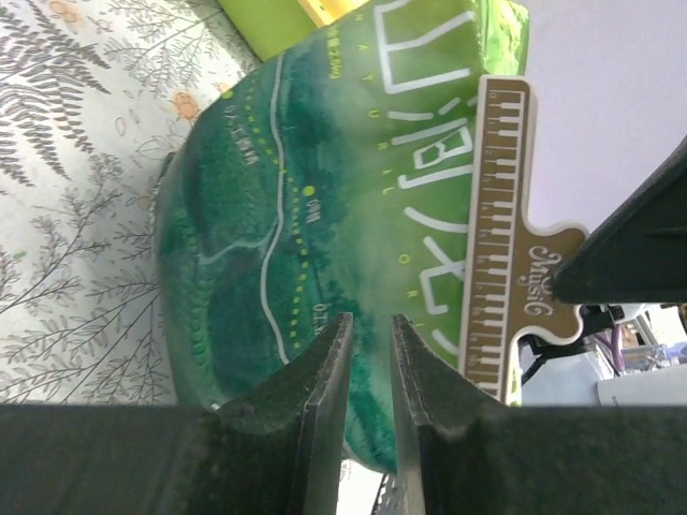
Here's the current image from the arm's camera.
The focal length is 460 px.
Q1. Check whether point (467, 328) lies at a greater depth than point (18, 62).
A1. No

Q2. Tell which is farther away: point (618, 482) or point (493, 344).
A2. Point (493, 344)

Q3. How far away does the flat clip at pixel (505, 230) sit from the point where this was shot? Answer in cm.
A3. 16.0 cm

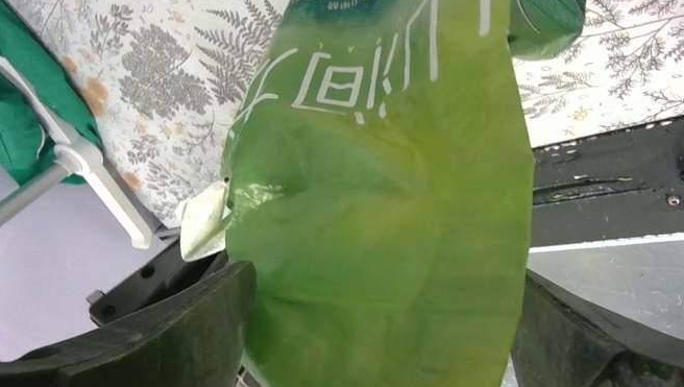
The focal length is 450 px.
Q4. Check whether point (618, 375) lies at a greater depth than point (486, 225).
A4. No

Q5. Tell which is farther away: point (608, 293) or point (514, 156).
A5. Point (608, 293)

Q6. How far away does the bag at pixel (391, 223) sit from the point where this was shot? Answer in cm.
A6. 13.3 cm

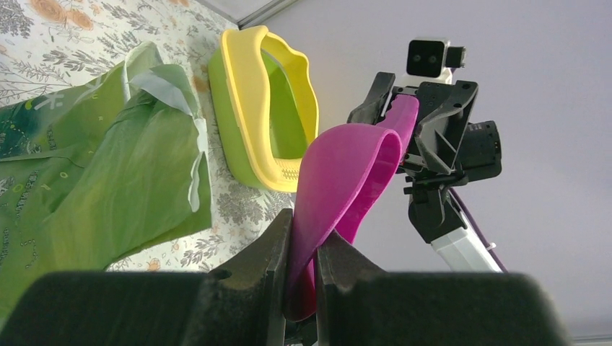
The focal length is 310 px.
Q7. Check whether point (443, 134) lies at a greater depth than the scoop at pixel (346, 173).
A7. Yes

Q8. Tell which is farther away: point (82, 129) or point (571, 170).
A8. Point (571, 170)

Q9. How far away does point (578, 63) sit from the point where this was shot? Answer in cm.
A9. 64.2 cm

